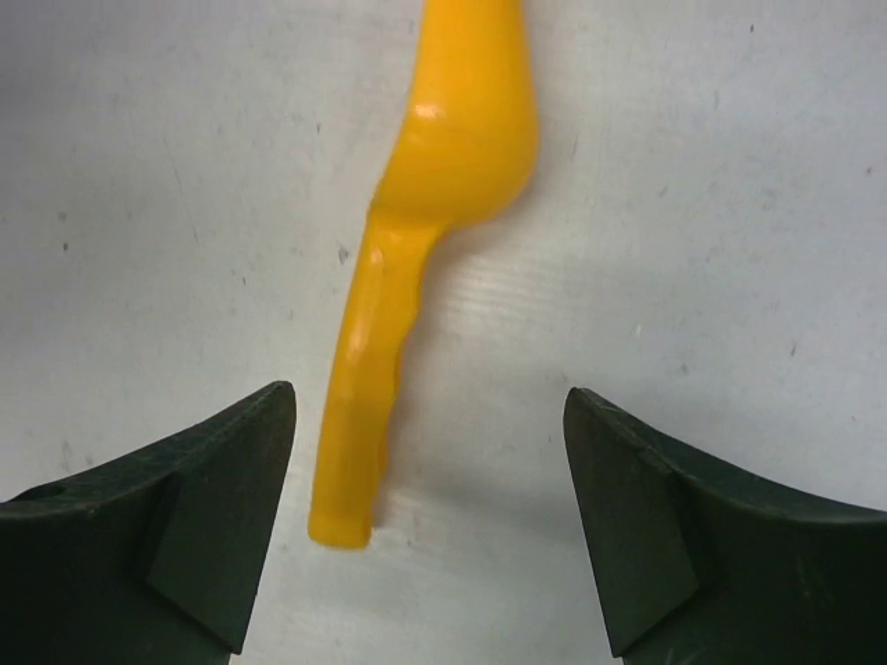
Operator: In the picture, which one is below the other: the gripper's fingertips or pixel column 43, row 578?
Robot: pixel column 43, row 578
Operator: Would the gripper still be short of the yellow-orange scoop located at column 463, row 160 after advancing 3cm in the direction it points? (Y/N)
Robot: Y
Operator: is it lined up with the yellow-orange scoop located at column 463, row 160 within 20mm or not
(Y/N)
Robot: N
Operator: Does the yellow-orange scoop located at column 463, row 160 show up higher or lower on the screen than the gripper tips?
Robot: higher
